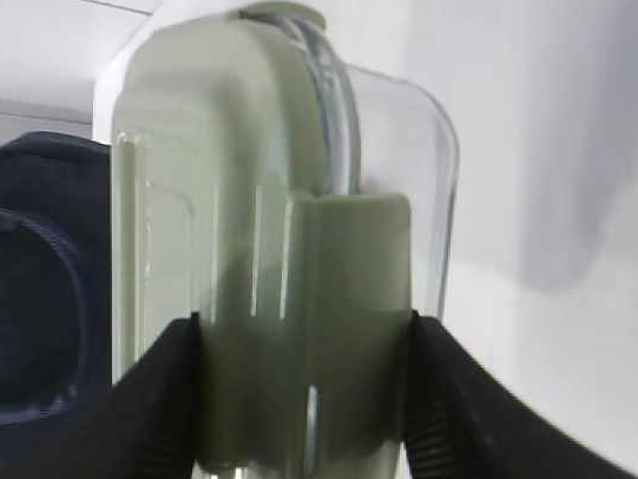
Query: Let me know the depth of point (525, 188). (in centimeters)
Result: 21.4 centimeters.
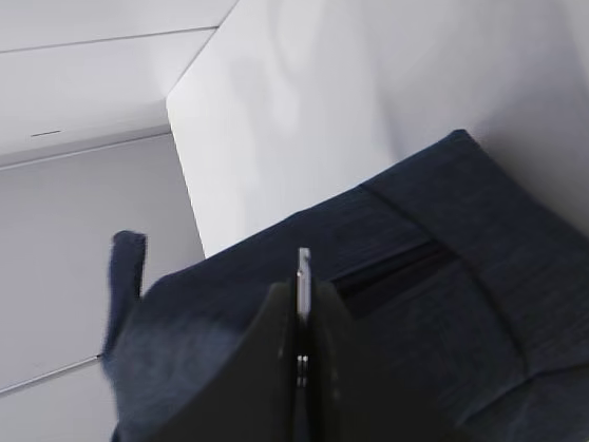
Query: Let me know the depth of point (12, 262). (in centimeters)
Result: 92.8 centimeters.
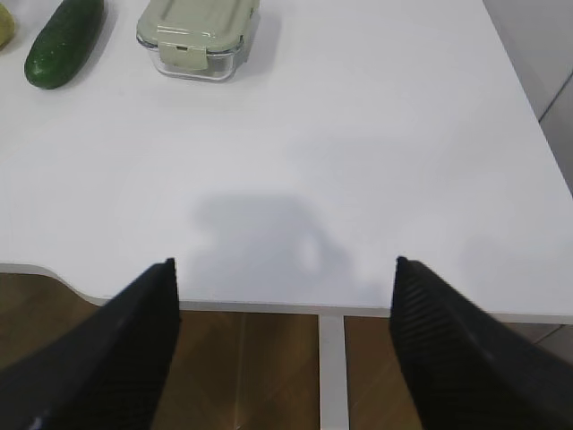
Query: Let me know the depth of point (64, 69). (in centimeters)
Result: 43.4 centimeters.
